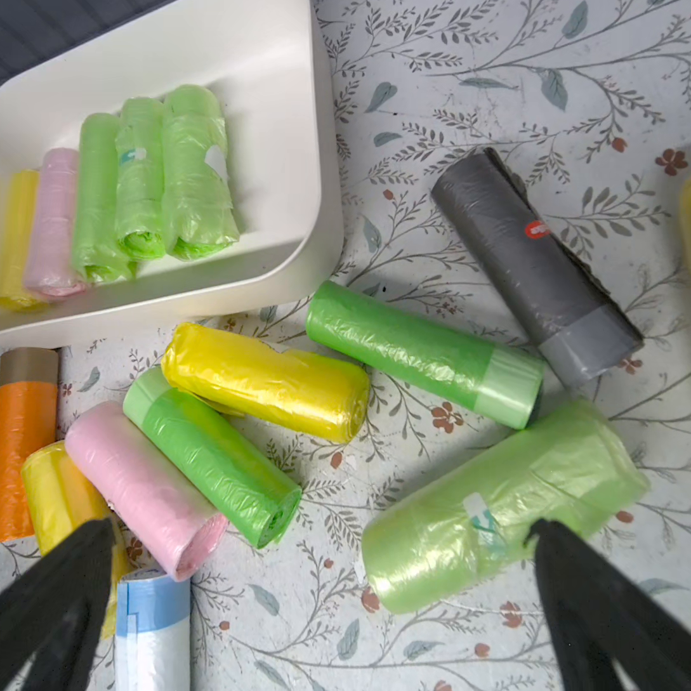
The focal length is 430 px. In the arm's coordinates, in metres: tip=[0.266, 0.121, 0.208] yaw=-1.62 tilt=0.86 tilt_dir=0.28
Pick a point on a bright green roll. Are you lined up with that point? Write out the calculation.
Bright green roll: pixel (559, 473)
Spot straight below the gripper: (429, 499)
Gap right in the image ~ 0.065 m
Gap up in the image ~ 0.014 m
Image right, in the arm's axes = (cos(yaw), sin(yaw)) = (cos(-1.62), sin(-1.62)) = (-0.049, -0.999)
Image up, in the arm's axes = (-sin(yaw), cos(yaw)) = (0.999, -0.049)
Move = gap right * image right + gap up * image up = 0.065 * (-0.049, -0.999) + 0.014 * (0.999, -0.049) = (0.011, -0.066) m
Target = tip + move = (0.266, 0.121) + (0.011, -0.066) = (0.277, 0.055) m
Distance to move = sqrt(0.011**2 + (-0.066)**2) = 0.067 m
Lined up (within 0.02 m)? 0.067 >= 0.02, so no
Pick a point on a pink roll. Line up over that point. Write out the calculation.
Pink roll: pixel (162, 507)
Spot straight below the gripper: (429, 499)
Gap right in the image ~ -0.174 m
Gap up in the image ~ -0.010 m
Image right, in the arm's axes = (cos(yaw), sin(yaw)) = (cos(-1.62), sin(-1.62)) = (-0.049, -0.999)
Image up, in the arm's axes = (-sin(yaw), cos(yaw)) = (0.999, -0.049)
Move = gap right * image right + gap up * image up = -0.174 * (-0.049, -0.999) + (-0.010) * (0.999, -0.049) = (-0.001, 0.174) m
Target = tip + move = (0.266, 0.121) + (-0.001, 0.174) = (0.265, 0.295) m
Distance to move = sqrt((-0.001)**2 + 0.174**2) = 0.174 m
Lined up to begin with (within 0.02 m)? 0.174 >= 0.02, so no
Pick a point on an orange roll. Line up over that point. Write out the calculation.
Orange roll: pixel (26, 412)
Spot straight below the gripper: (429, 499)
Gap right in the image ~ -0.336 m
Gap up in the image ~ 0.054 m
Image right, in the arm's axes = (cos(yaw), sin(yaw)) = (cos(-1.62), sin(-1.62)) = (-0.049, -0.999)
Image up, in the arm's axes = (-sin(yaw), cos(yaw)) = (0.999, -0.049)
Move = gap right * image right + gap up * image up = -0.336 * (-0.049, -0.999) + 0.054 * (0.999, -0.049) = (0.070, 0.333) m
Target = tip + move = (0.266, 0.121) + (0.070, 0.333) = (0.336, 0.454) m
Distance to move = sqrt(0.070**2 + 0.333**2) = 0.340 m
Lined up to begin with (within 0.02 m)? 0.340 >= 0.02, so no
